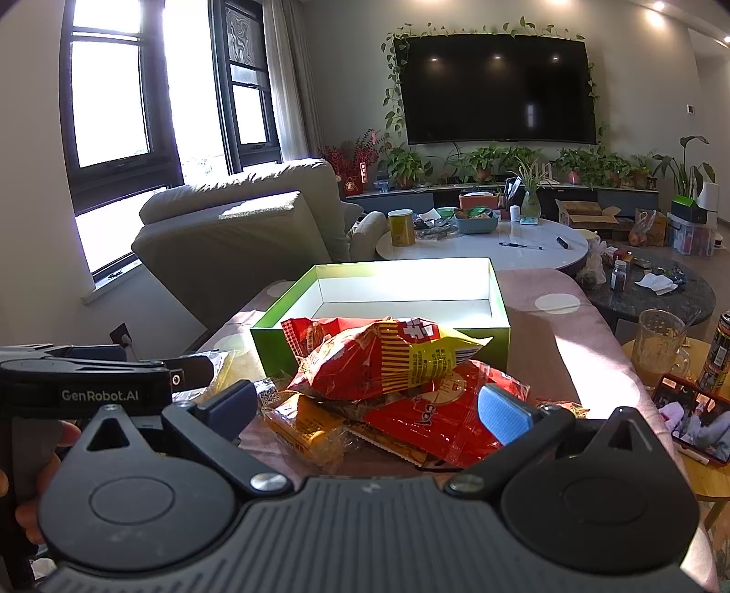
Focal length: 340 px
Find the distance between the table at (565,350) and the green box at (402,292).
approx. 25.3 centimetres

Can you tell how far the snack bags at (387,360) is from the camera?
approx. 22.3 centimetres

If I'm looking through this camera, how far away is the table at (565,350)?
approx. 34.0 centimetres

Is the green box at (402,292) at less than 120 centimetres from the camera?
yep

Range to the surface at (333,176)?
approx. 76.9 centimetres

